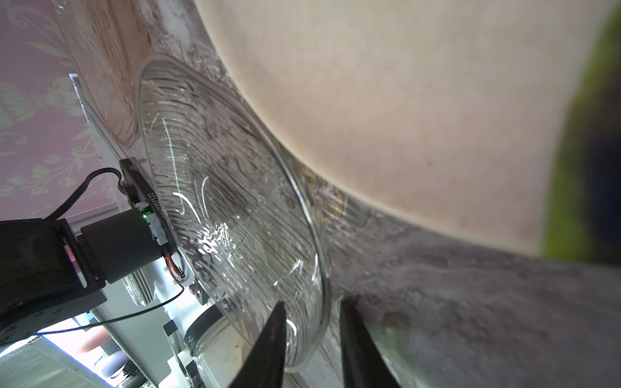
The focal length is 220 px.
Does the point at (355, 222) lie farther from the camera than the point at (115, 148)?
1. No
2. Yes
1. No
I want to know how far the point at (145, 17) is from the camera.
1. 7.7 cm
2. 12.3 cm
2. 12.3 cm
Say the depth of the point at (211, 53).
1. 9.5 cm
2. 13.5 cm
1. 9.5 cm
